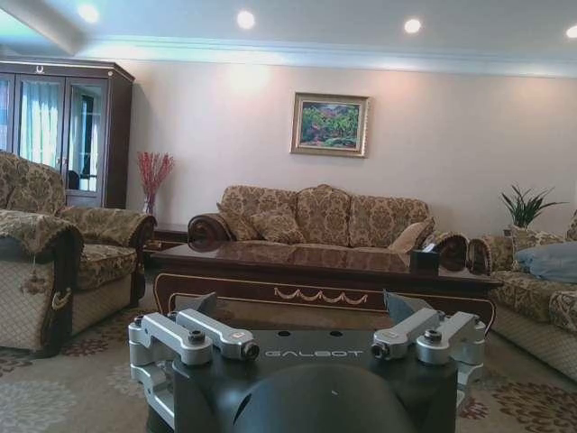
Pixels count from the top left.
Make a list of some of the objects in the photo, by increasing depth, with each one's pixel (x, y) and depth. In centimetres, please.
floral carpet: [88, 387], 141.2 cm
brown floral sofa: [63, 270], 166.7 cm
black tissue box: [421, 262], 185.8 cm
brown floral sofa: [539, 316], 188.0 cm
patterned cushion: [100, 264], 189.6 cm
patterned cushion: [529, 296], 194.2 cm
blue pillow: [554, 262], 203.3 cm
patterned cushion: [39, 188], 226.8 cm
patterned cushion: [415, 234], 298.0 cm
dark wooden side table: [165, 235], 301.4 cm
patterned cushion: [240, 226], 307.8 cm
patterned cushion: [279, 225], 325.5 cm
patterned cushion: [375, 222], 338.9 cm
green potted plant: [523, 207], 339.6 cm
brown floral sofa: [325, 216], 346.4 cm
patterned cushion: [323, 211], 347.2 cm
patterned cushion: [246, 201], 350.4 cm
dark wooden cabinet: [72, 117], 351.4 cm
framed landscape painting: [323, 124], 373.6 cm

